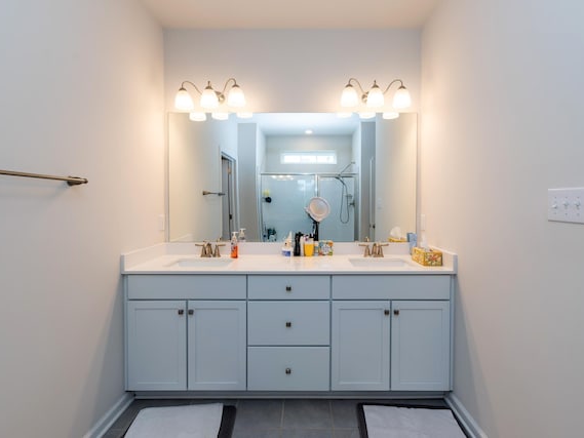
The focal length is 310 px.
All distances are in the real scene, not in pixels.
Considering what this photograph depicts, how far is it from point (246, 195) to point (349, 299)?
113 cm

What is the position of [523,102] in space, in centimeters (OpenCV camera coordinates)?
(93, -47, 122)

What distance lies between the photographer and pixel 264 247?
8.05ft

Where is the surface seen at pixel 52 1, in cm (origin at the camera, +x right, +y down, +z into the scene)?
(-100, -91, 134)

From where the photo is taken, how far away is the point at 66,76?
142 centimetres

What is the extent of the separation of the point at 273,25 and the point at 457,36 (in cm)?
125

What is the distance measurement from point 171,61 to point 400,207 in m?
2.05

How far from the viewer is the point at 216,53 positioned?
7.73 ft

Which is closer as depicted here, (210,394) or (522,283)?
(522,283)

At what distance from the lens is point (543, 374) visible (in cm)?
113

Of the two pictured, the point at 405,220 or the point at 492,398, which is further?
the point at 405,220

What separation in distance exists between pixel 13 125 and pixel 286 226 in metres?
1.66

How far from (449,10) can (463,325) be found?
187 cm

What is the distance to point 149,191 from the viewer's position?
7.15ft

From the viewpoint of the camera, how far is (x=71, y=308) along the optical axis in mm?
1460

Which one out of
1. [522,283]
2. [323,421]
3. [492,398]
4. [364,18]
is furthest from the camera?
[364,18]

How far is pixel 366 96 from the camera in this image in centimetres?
231

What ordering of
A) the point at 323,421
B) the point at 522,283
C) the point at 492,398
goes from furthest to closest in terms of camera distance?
the point at 323,421 → the point at 492,398 → the point at 522,283

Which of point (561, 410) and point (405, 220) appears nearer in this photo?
point (561, 410)

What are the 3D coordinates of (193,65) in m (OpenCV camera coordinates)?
(-0.73, -1.15, 2.36)

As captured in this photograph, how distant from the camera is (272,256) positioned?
7.79 feet

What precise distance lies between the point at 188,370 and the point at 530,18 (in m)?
2.39

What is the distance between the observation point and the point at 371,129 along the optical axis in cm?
237
